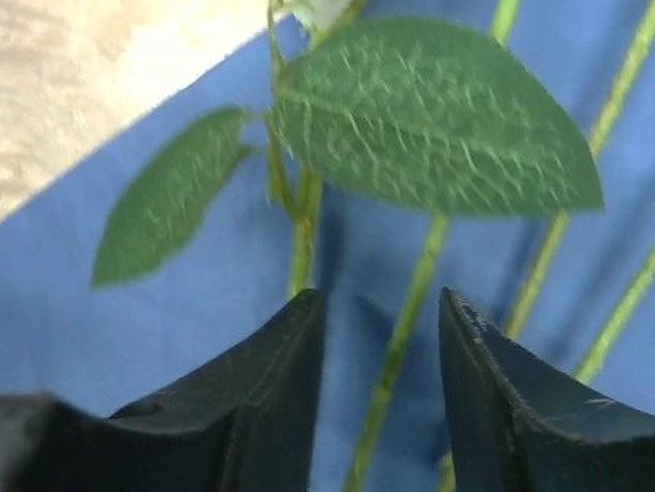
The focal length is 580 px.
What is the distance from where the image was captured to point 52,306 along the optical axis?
185 mm

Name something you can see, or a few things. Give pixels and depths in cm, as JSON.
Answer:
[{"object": "broad leaf", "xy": [433, 136], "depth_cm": 8.7}, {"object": "thin green stem", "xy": [396, 356], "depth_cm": 16.5}]

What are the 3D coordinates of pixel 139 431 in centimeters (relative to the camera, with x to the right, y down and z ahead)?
(-1.4, 1.3, 4.4)

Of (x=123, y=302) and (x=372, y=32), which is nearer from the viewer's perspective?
(x=372, y=32)

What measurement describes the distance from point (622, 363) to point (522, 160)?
0.106 m

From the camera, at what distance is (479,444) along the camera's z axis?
0.284ft

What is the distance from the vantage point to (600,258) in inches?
6.22

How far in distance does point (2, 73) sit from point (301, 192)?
10.3cm

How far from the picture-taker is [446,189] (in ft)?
0.287

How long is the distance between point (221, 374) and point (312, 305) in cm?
4.3

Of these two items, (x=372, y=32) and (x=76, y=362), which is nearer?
(x=372, y=32)

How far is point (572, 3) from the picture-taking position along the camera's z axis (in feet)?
0.508

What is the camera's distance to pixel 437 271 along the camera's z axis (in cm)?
16.5

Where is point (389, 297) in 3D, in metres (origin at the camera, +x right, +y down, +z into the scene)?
(0.018, 0.015, 0.168)

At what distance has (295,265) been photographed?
16.8 cm

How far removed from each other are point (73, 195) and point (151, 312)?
0.140ft

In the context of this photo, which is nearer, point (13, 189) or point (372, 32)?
point (372, 32)

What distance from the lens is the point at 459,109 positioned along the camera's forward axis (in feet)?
0.281
